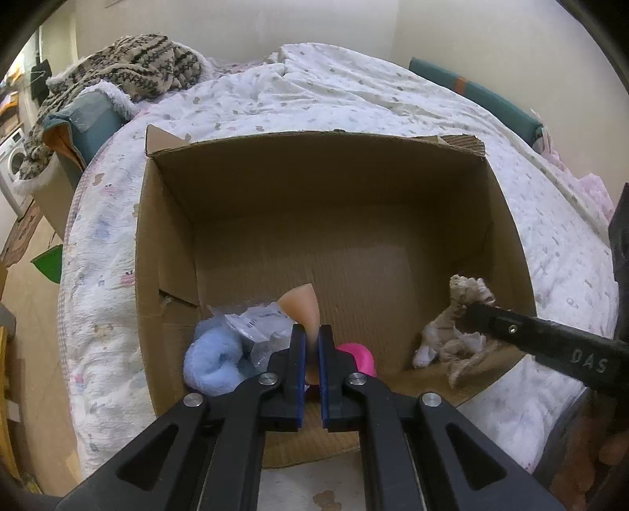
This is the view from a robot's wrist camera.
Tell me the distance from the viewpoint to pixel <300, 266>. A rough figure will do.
I'd estimate 22 cm.

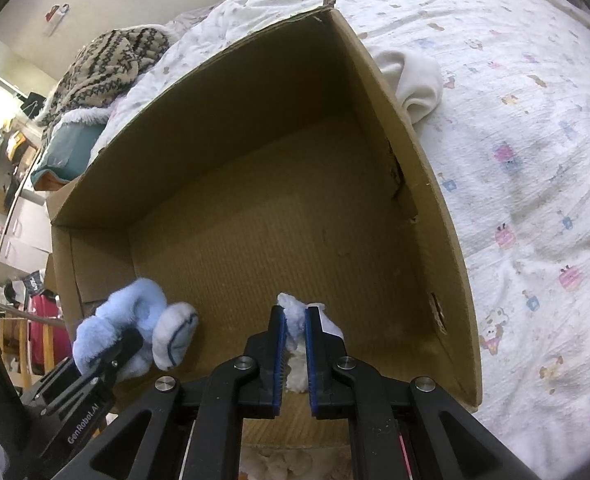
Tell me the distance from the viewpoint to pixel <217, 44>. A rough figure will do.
I'd estimate 56 cm.

